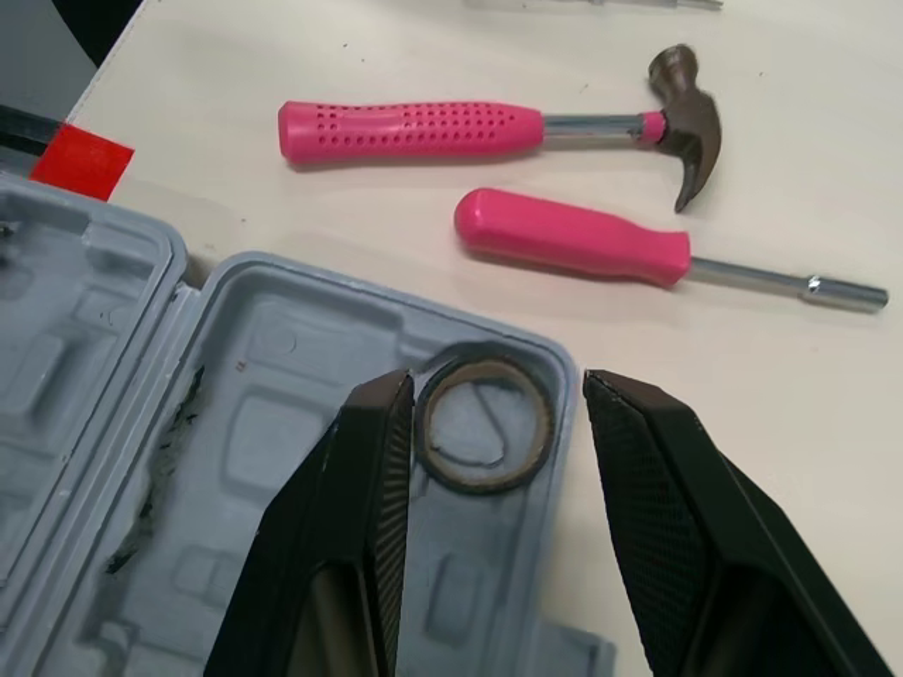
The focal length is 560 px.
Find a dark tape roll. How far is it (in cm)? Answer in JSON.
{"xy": [474, 366], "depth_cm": 17.6}
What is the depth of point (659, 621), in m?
0.070
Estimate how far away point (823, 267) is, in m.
0.235
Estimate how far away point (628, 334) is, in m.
0.207
